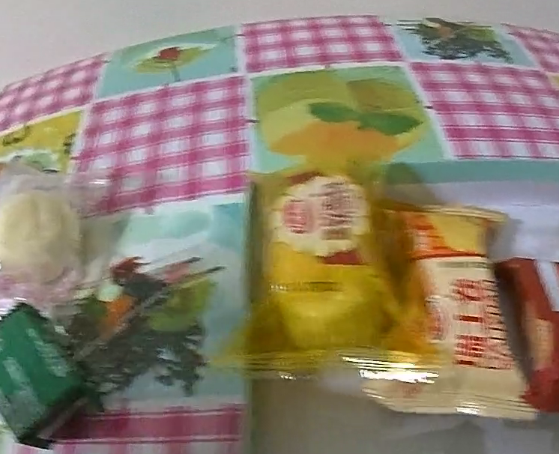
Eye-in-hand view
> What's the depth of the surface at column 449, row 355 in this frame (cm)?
Close to 15cm.
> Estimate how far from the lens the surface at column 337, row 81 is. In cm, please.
Depth: 32cm.
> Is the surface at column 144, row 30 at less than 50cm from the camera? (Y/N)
Y.
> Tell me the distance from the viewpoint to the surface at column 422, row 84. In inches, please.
12in or so.
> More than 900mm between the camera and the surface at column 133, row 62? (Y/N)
N.
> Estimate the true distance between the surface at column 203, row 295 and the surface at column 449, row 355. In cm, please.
Approximately 12cm.
